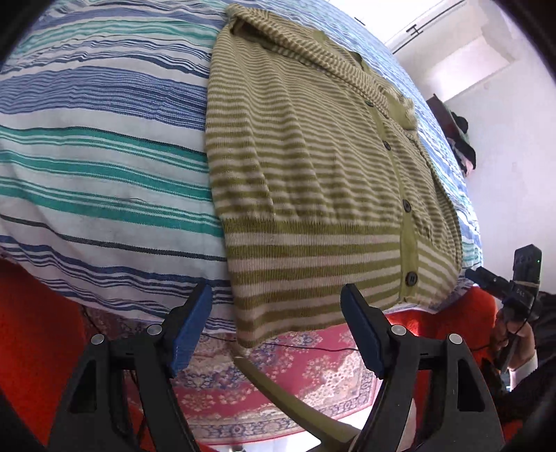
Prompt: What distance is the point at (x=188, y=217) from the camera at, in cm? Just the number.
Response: 11.0

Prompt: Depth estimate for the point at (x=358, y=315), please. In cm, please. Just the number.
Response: 8.5

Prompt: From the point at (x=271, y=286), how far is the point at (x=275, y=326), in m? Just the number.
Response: 0.032

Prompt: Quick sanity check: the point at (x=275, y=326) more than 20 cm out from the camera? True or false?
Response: False.

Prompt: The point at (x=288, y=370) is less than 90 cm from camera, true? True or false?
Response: True.

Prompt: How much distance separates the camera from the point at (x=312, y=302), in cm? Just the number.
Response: 14.0

